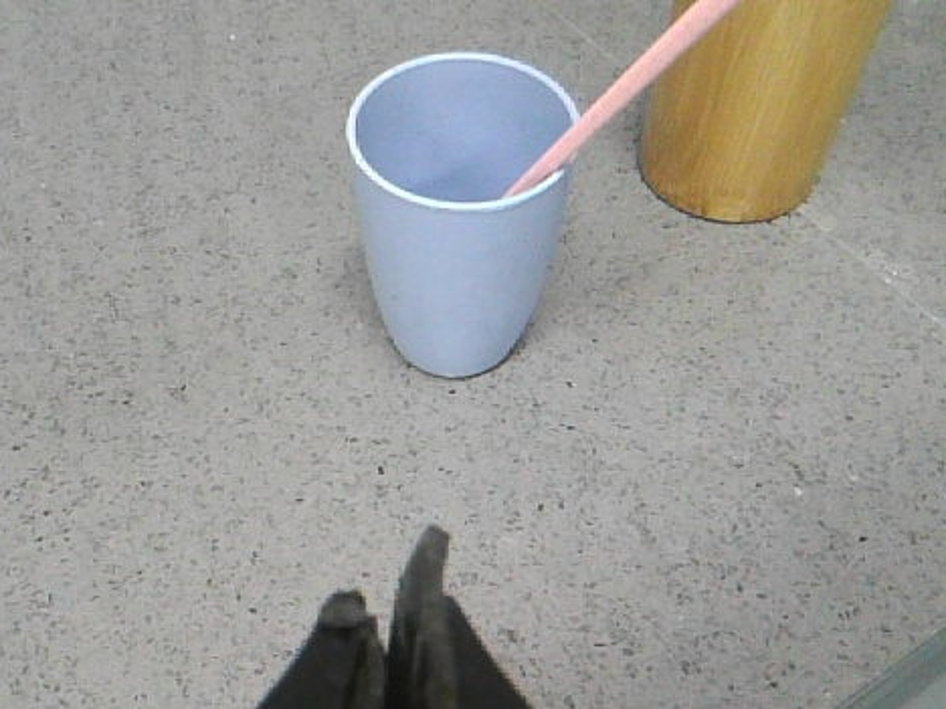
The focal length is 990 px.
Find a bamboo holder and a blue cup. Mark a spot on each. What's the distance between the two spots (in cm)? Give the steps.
Bamboo holder: pixel (744, 116), depth ~ 40.6 cm
Blue cup: pixel (447, 130), depth ~ 37.1 cm
Offset in the image plane ~ 12.4 cm
Depth offset = 40.6 - 37.1 = 3.5 cm
Straight-line distance = sqrt(offset in the image plane**2 + depth offset**2) = sqrt(12.4**2 + 3.5**2) = 12.9 cm
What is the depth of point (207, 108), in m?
0.506
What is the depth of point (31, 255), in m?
0.449
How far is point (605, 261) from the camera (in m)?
0.440
